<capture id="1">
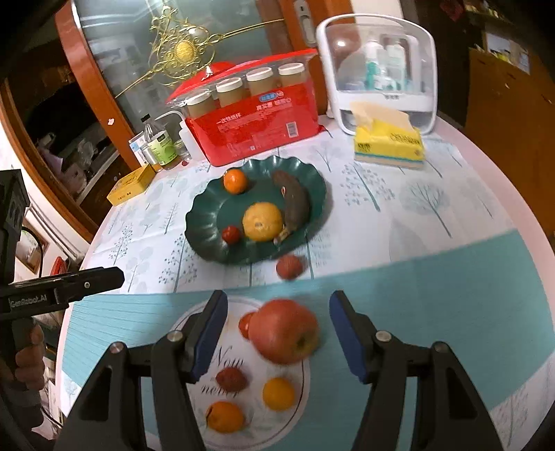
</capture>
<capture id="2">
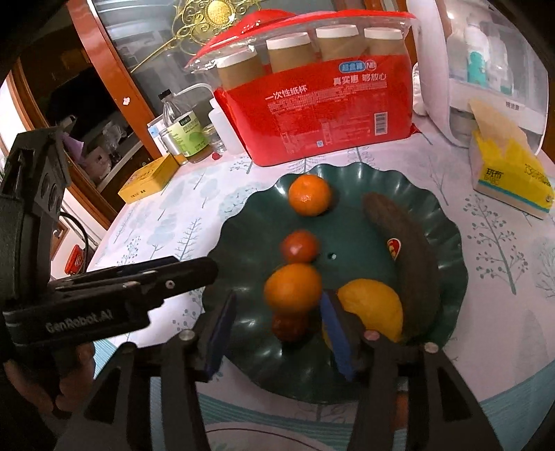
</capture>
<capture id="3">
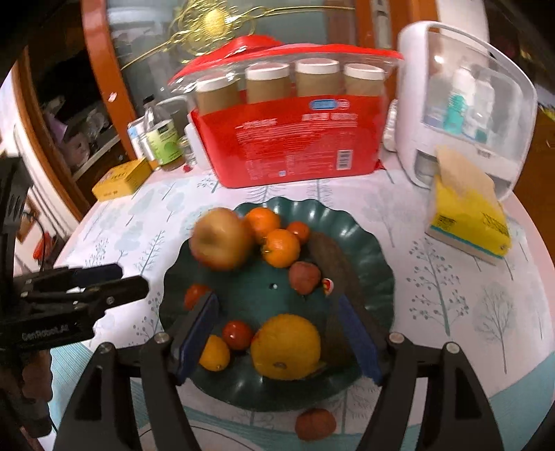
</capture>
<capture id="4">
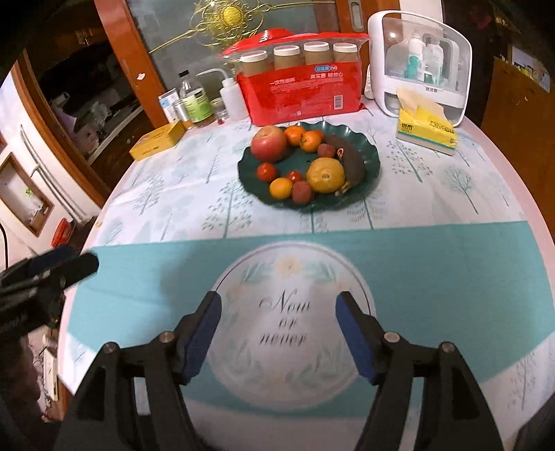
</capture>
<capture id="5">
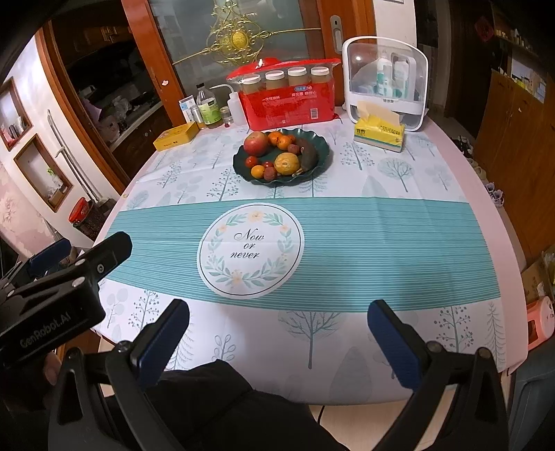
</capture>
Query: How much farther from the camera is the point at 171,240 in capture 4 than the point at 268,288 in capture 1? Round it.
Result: 6 cm
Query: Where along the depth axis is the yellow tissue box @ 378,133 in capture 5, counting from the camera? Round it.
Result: about 45 cm
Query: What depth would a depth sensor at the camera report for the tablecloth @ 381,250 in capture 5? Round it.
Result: about 32 cm
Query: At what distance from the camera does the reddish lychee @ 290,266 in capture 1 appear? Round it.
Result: about 24 cm
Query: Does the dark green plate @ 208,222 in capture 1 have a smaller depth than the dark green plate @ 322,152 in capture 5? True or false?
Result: true
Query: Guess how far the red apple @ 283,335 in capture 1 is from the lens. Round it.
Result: about 16 cm
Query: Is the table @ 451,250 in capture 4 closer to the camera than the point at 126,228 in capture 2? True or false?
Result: true
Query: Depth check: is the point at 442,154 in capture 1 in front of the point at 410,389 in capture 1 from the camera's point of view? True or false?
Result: false
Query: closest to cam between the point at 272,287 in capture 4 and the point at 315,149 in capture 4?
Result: the point at 272,287 in capture 4
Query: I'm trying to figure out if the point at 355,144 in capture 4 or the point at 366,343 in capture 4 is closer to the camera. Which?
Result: the point at 366,343 in capture 4
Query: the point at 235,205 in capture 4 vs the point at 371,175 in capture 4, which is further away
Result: the point at 235,205 in capture 4
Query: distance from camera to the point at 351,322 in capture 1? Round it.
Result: about 8 cm
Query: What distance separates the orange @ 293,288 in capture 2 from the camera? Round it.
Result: about 13 cm
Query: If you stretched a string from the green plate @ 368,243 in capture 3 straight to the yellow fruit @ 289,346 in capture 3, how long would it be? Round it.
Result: about 14 cm
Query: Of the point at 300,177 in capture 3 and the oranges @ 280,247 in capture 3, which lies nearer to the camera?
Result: the oranges @ 280,247 in capture 3
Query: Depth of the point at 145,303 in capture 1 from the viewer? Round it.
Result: about 29 cm
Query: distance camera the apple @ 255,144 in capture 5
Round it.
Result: about 49 cm
